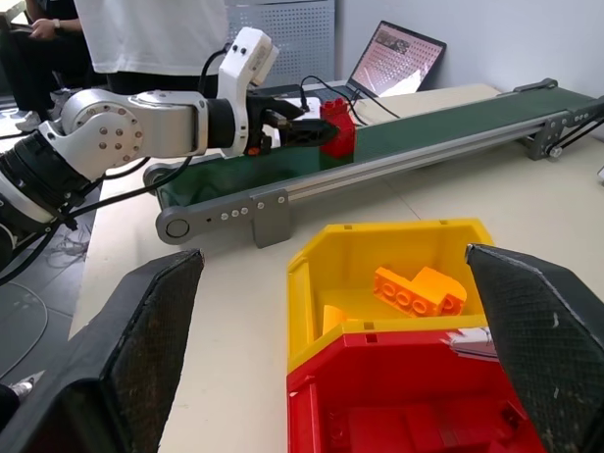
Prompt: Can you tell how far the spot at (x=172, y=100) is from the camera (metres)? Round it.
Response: 0.35

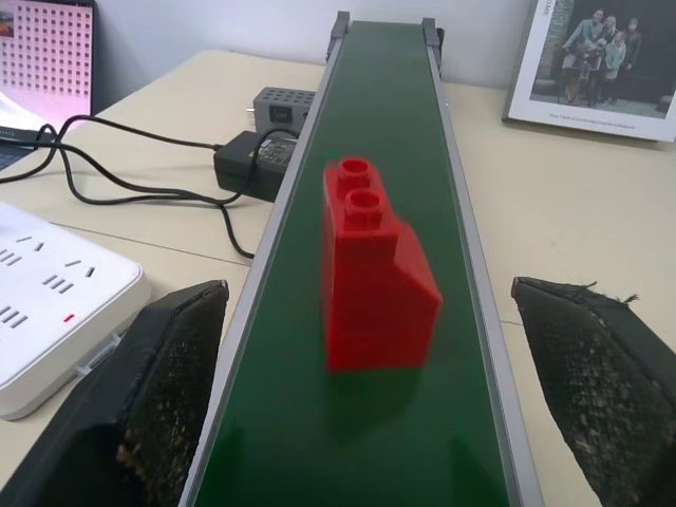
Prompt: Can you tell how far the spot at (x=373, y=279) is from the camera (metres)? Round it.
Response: 0.12

